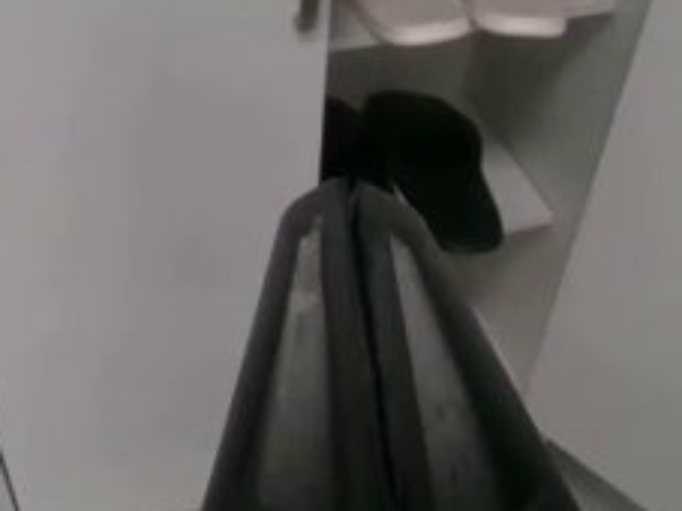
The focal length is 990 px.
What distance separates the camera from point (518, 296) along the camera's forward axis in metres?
0.873

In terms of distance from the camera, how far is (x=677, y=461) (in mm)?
767

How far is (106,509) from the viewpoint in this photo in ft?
2.470

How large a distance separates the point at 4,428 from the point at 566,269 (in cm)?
42.0

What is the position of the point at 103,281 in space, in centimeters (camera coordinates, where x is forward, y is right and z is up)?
(58.0, -14.3, -1.5)

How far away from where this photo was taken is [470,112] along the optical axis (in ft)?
2.922

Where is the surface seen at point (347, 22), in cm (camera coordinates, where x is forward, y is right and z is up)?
(62.2, 0.2, 14.7)

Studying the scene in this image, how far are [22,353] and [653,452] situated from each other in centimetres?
48.5

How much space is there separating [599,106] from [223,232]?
290mm

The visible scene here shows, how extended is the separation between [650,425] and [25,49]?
54.6 centimetres

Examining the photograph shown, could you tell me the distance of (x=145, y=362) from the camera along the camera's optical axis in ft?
2.120

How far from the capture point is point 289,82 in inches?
20.90

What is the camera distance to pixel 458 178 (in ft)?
2.626

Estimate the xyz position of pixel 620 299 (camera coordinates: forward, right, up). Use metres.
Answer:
(0.732, 0.201, -0.031)

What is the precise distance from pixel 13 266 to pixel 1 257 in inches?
0.44

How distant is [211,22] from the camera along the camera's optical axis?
0.488 metres

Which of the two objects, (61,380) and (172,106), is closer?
(172,106)

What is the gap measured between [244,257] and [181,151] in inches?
3.87

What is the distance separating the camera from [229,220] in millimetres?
586
